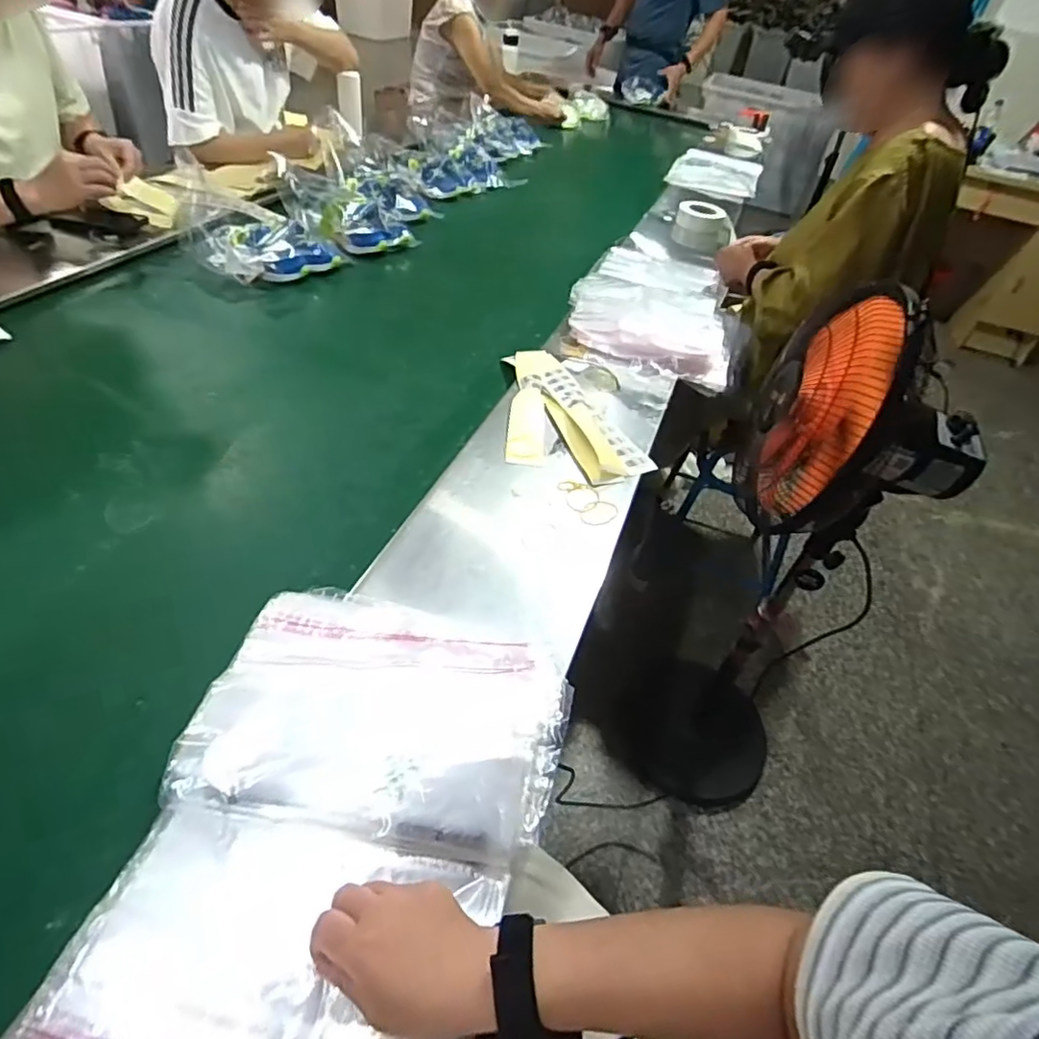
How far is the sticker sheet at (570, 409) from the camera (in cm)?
90.5
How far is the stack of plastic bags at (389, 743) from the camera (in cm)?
51.0
